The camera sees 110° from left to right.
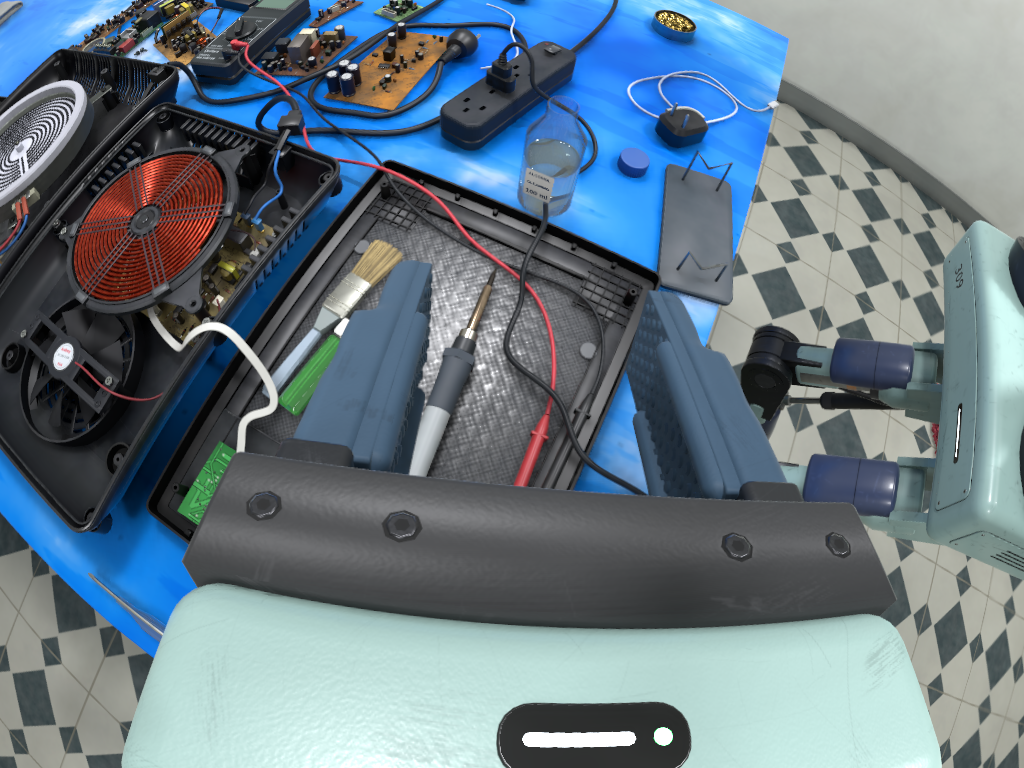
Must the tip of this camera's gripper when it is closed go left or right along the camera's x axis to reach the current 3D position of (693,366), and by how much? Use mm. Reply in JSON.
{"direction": "right", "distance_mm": 35}

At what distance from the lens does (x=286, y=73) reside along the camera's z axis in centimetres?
49.2

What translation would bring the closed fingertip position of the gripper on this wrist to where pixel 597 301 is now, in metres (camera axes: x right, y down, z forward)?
(0.060, -0.045, 0.256)

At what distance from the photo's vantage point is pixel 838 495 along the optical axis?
0.550 meters

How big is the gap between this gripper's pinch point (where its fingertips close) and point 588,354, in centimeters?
24.3

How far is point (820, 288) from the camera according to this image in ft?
4.340

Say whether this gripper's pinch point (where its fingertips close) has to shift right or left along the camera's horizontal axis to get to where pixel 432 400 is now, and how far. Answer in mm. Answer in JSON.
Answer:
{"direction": "left", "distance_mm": 59}

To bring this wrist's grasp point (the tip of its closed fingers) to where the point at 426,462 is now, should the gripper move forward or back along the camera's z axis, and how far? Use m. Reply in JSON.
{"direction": "forward", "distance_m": 0.186}

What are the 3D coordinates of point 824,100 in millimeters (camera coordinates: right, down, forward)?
(1158, -1051, 1544)

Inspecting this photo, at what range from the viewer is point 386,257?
1.327 ft

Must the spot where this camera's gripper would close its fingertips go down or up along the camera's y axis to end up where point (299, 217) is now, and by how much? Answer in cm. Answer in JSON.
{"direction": "up", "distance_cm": 10.5}

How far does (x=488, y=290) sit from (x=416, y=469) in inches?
5.60

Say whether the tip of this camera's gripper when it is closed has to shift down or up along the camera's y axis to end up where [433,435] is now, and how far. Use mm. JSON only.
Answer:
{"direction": "down", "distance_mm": 53}

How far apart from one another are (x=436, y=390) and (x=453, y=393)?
12mm

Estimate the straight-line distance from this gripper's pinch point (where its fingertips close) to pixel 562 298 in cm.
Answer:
26.3

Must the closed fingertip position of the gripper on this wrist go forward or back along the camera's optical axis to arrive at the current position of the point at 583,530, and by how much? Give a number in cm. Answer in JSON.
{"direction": "back", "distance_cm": 8.8}

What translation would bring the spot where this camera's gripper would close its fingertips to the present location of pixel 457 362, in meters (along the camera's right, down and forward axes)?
(-0.044, 0.005, 0.207)

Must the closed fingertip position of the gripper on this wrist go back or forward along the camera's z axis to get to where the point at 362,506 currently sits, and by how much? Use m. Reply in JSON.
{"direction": "back", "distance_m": 0.090}

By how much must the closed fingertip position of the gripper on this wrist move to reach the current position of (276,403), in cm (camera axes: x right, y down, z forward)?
(-17.1, 3.3, 19.5)
